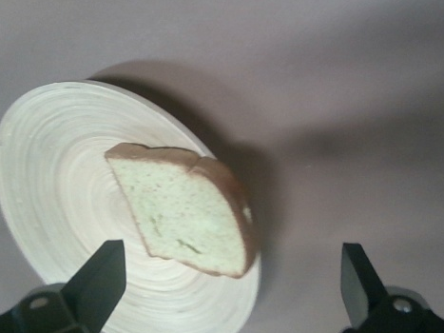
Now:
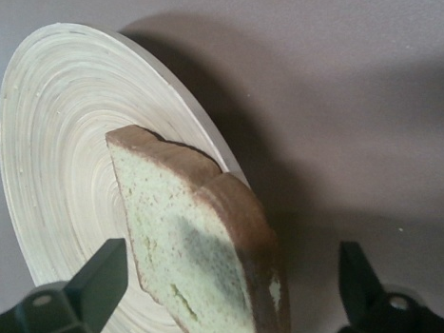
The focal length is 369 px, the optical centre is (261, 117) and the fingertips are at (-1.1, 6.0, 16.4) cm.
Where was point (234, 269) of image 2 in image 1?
[223, 206]
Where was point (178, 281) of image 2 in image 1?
[183, 233]
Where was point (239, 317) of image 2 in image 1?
[230, 234]
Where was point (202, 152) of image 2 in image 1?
[183, 149]
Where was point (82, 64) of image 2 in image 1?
[73, 107]
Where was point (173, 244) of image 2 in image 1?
[176, 210]
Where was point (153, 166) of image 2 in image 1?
[154, 164]
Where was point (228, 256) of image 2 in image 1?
[218, 200]
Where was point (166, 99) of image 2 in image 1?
[150, 120]
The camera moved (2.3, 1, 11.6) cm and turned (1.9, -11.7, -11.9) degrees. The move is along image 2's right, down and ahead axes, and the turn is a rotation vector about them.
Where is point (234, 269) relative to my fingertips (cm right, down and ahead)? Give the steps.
In image 1: (223, 206)
Lens distortion: small
Corrected for the turn = (223, 206) rotated by (-1.9, 11.7, 11.9) degrees = (279, 217)
Disparity in y = 217 - 269 = -52 px
Pixels from centre = 217 - 117 = 100 px
Depth = (focal length · move down - pixels from centre · move ahead) / disparity = (369 · 1 - 100 · 11.6) / (-52) = (369 - 1160) / (-52) = -791 / (-52) = 15.2 cm
Right of the camera = (x - centre x) · depth / focal length = (234 - 261) · 15.2 / 369 = -1.1 cm
Down from the camera = (y - centre y) · depth / focal length = (269 - 117) · 15.2 / 369 = 6.3 cm
From the fingertips = (right, down, depth) - fingertips = (-1.1, 6.3, 15.2) - (-1.1, 6.0, 16.4) = (0.0, 0.3, -1.2) cm
Between the fingers? yes
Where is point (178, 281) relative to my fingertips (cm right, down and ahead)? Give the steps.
In image 1: (183, 233)
Lens distortion: small
Corrected for the turn = (183, 233) rotated by (-1.9, 11.7, 11.9) degrees = (236, 232)
Disparity in x = 236 - 178 = 58 px
Pixels from centre = 236 - 261 = -25 px
Depth = (focal length · move right - pixels from centre · move ahead) / disparity = (369 · 2.3 - (-25) · 11.6) / 58 = (848.7 - (-290)) / 58 = 1138.7 / 58 = 19.6 cm
Right of the camera = (x - centre x) · depth / focal length = (178 - 261) · 19.6 / 369 = -4.4 cm
Down from the camera = (y - centre y) · depth / focal length = (281 - 117) · 19.6 / 369 = 8.7 cm
From the fingertips = (right, down, depth) - fingertips = (-4.4, 8.7, 19.6) - (-1.1, 6.0, 16.4) = (-3.3, 2.7, 3.2) cm
Between the fingers? no
